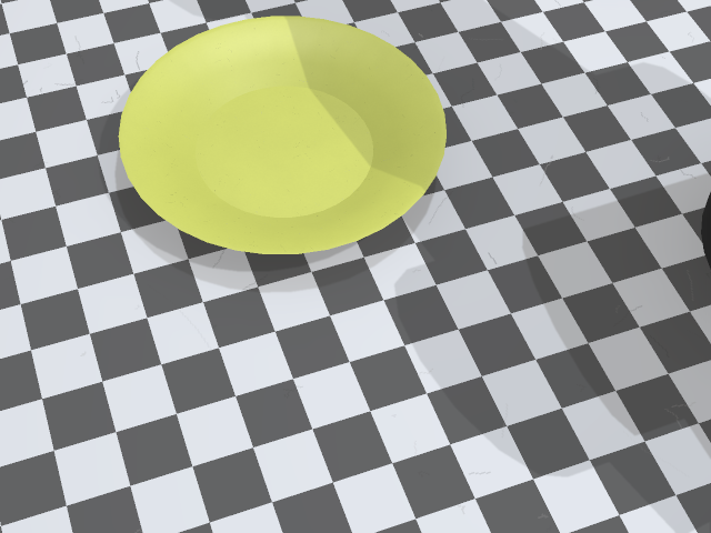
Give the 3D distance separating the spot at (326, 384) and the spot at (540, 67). It's about 206 mm.
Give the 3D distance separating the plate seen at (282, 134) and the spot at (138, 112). It's about 65 mm.
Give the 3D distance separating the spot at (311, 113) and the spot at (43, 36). It's about 143 mm.
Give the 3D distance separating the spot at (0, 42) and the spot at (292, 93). It's about 148 mm.
